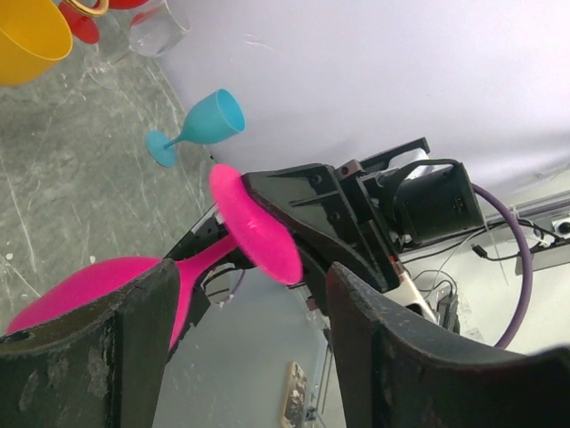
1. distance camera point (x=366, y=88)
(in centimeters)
About 79.9 centimeters from the camera.
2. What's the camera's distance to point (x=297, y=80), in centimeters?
I'd say 81.6 centimeters.
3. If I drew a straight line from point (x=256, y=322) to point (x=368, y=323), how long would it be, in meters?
About 0.759 meters.
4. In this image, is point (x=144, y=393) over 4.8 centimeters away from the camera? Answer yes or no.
yes
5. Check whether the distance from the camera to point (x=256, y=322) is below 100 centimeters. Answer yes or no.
yes
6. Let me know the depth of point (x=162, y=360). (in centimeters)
It's roughly 12.2 centimeters from the lens.
